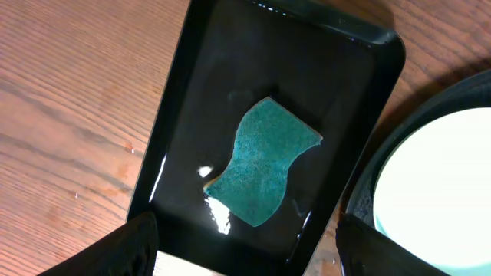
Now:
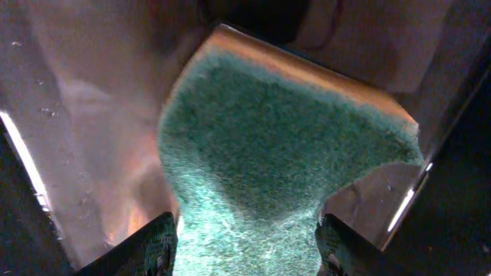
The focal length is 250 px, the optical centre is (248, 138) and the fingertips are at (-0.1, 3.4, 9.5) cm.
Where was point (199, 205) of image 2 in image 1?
[244, 150]
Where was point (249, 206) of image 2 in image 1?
[264, 151]
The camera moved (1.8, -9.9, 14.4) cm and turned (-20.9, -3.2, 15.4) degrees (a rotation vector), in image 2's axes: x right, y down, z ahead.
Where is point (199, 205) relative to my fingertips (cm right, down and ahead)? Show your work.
Match in image 1: (244, 150)
Lens distortion: small
Corrected for the turn = (244, 150) rotated by (20.9, 3.2, -15.4) degrees = (249, 56)
Parallax in y = 56 - 205 = -149 px
Pixels from centre = 56 - 138 = -82 px
Depth = (focal length * move down - pixels from centre * move ahead) / parallax = (250 * (-9.9) - (-82) * 14.4) / (-149) = (-2475 - (-1180.8)) / (-149) = -1294.2 / (-149) = 8.7 cm
Right of the camera = (x - centre x) * depth / focal length = (199 - 248) * 8.7 / 250 = -1.7 cm
Down from the camera = (y - centre y) * depth / focal length = (205 - 138) * 8.7 / 250 = 2.3 cm
Offset = (right, down, depth) - fingertips = (-1.7, 2.3, 8.7) - (-0.1, 3.4, 9.5) = (-1.6, -1.1, -0.8) cm
Would closing now pinch that exact spot? maybe
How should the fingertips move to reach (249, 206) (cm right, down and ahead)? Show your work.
Match in image 1: (264, 151)
Lens distortion: small
Corrected for the turn = (264, 151) rotated by (20.9, 3.2, -15.4) degrees = (270, 51)
Parallax in y = 51 - 206 = -155 px
Pixels from centre = 51 - 138 = -87 px
Depth = (focal length * move down - pixels from centre * move ahead) / parallax = (250 * (-9.9) - (-87) * 14.4) / (-155) = (-2475 - (-1252.8)) / (-155) = -1222.2 / (-155) = 7.9 cm
Right of the camera = (x - centre x) * depth / focal length = (249 - 248) * 7.9 / 250 = 0.0 cm
Down from the camera = (y - centre y) * depth / focal length = (206 - 138) * 7.9 / 250 = 2.1 cm
Offset = (right, down, depth) - fingertips = (0.0, 2.1, 7.9) - (-0.1, 3.4, 9.5) = (0.1, -1.3, -1.6) cm
Would closing now pinch that exact spot? maybe
